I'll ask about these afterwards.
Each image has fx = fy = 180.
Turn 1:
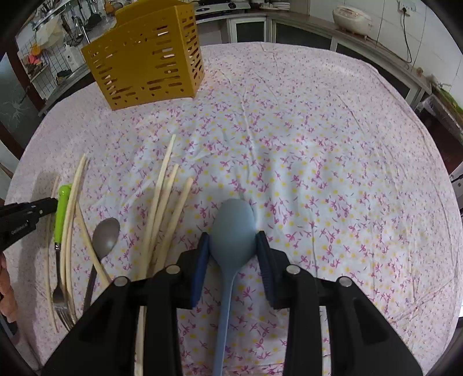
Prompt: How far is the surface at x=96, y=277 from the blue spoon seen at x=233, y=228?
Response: Estimated: 0.135m.

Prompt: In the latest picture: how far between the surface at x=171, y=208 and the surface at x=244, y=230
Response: 0.063m

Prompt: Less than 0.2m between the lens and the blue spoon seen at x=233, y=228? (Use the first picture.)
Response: yes

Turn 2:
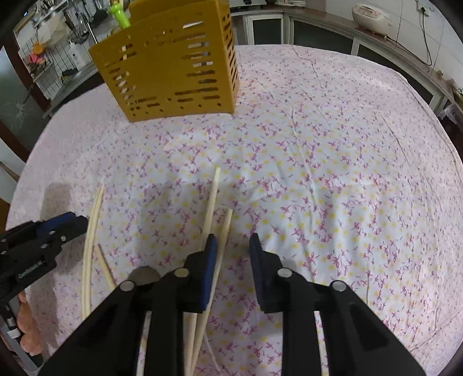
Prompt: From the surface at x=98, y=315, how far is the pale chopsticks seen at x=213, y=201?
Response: 0.117m

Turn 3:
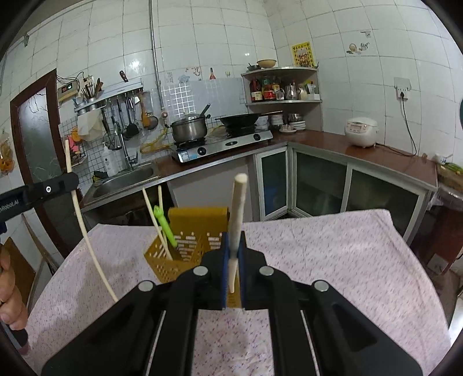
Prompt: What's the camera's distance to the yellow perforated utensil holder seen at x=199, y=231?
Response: Approximately 0.298m.

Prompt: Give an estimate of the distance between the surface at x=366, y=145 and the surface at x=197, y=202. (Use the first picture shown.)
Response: Close to 0.192m.

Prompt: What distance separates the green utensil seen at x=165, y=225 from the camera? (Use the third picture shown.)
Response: Close to 0.293m.

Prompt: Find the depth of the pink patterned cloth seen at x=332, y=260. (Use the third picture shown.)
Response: The pink patterned cloth seen at x=332, y=260 sits about 0.321m away.

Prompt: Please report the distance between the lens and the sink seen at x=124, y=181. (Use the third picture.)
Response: The sink seen at x=124, y=181 sits about 1.019m away.

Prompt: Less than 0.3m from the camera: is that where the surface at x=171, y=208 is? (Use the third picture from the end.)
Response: yes

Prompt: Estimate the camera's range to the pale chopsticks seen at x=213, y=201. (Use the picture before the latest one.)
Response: Approximately 0.147m.

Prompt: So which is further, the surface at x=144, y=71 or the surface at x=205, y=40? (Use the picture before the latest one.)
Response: It would be the surface at x=144, y=71.

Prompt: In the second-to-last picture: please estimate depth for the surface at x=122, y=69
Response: Maybe 0.142m.

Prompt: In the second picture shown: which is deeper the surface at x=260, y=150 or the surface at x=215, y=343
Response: The surface at x=260, y=150 is further away.

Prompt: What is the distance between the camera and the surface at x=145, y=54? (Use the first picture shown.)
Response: 0.149m from the camera.

